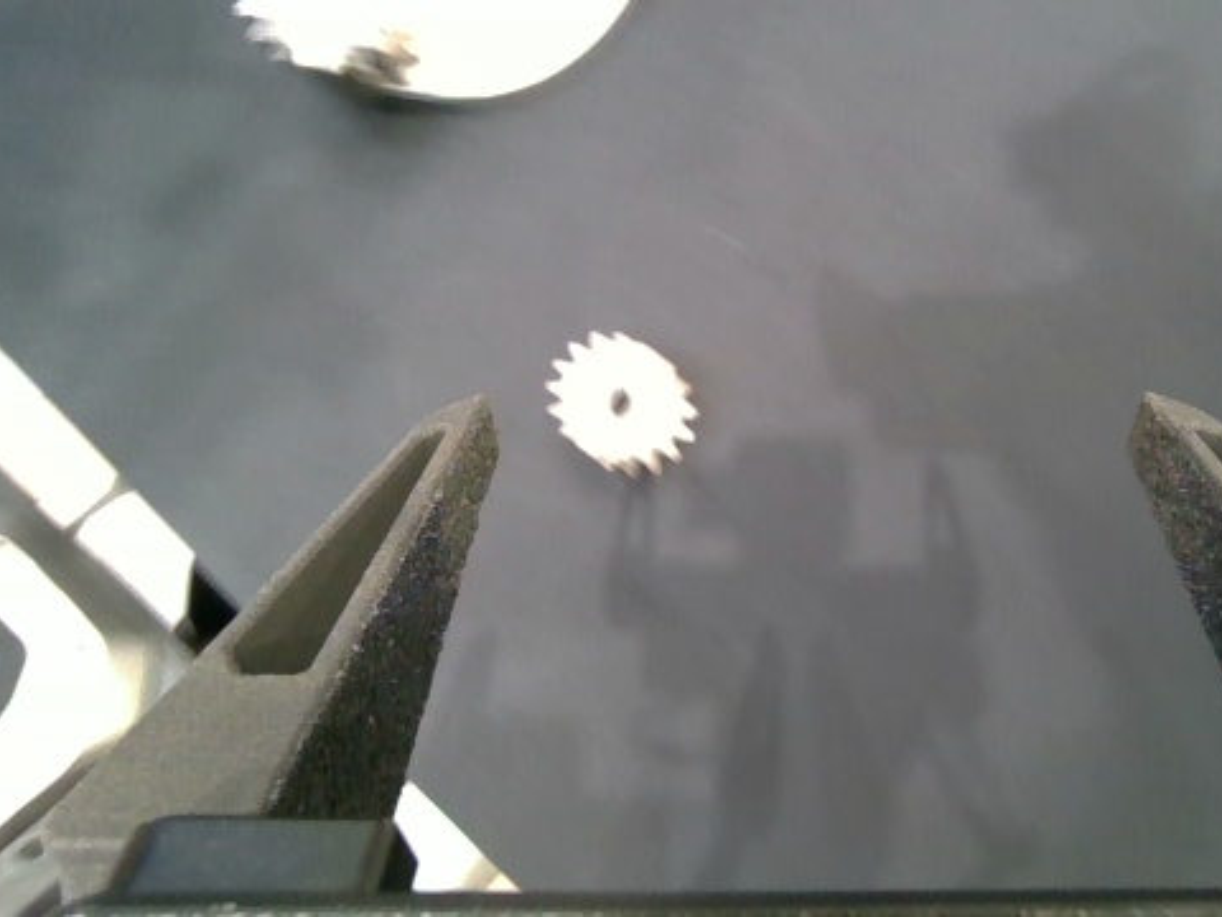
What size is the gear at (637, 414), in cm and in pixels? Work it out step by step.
True size ≈ 4.9 cm
Opposite edges: (564, 360), (678, 445)
Size in the image = √((678 − 564)² + (445 − 360)²) = 142 px
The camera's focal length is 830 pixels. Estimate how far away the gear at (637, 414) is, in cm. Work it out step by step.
Depth = focal length × true size ÷ size in the image = 830 × 4.9 ÷ 142 = 28.6 cm
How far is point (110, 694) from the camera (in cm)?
36.0
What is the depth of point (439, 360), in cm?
30.7
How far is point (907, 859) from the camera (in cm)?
30.1
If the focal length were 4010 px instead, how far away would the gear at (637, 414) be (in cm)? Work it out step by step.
Depth = focal length × true size ÷ size in the image = 4010 × 4.9 ÷ 142 = 138.4 cm
